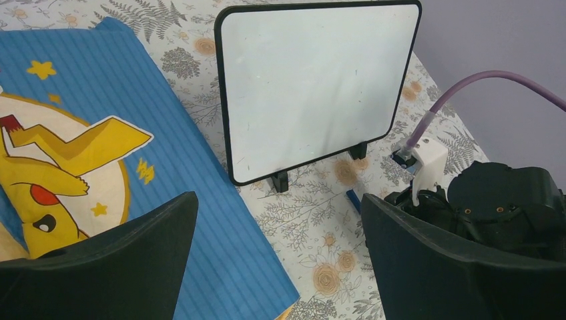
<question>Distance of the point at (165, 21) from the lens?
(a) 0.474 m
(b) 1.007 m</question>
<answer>(a) 0.474 m</answer>
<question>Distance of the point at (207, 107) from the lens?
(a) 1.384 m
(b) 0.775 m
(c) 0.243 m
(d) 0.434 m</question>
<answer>(d) 0.434 m</answer>
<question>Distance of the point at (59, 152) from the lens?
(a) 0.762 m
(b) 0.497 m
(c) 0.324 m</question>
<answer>(c) 0.324 m</answer>
